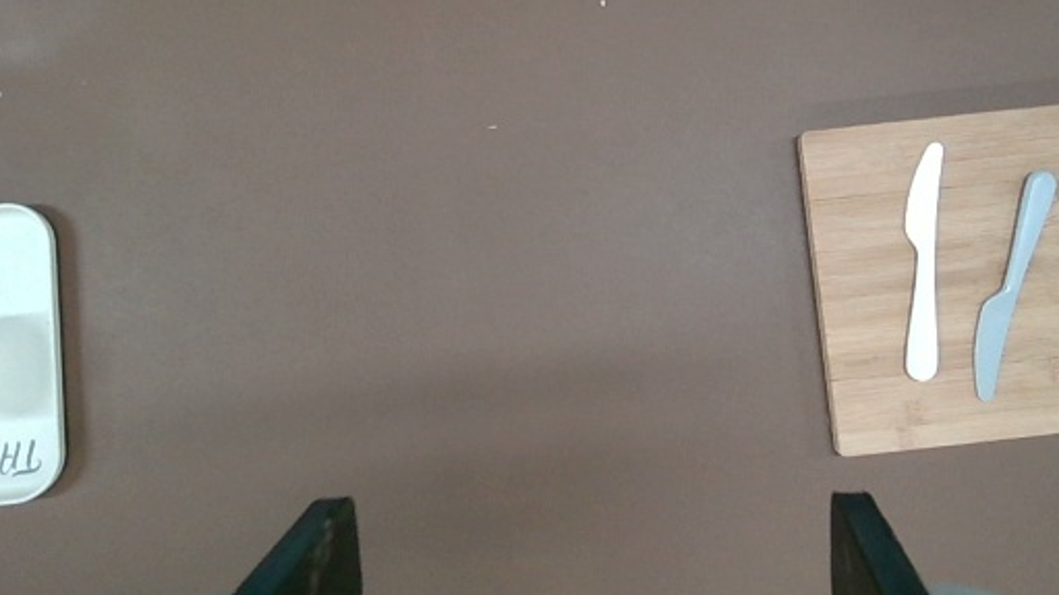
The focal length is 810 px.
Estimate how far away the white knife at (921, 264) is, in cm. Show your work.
Real span ≈ 16.4 cm
Edges: (919, 380), (924, 154)
Span in the image = sqrt((924 - 919)^2 + (380 - 154)^2) = 226 px
Distance from the camera = focal length * real span / span in the image = 810 * 16.4 / 226 = 58.8 cm
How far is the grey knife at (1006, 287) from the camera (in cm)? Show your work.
Real span ≈ 16.6 cm
Edges: (976, 389), (1042, 171)
Span in the image = sqrt((1042 - 976)^2 + (389 - 171)^2) = 228 px
Distance from the camera = focal length * real span / span in the image = 810 * 16.6 / 228 = 59.0 cm
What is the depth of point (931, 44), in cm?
61.3
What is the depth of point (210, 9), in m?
0.62
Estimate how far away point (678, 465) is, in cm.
58.8
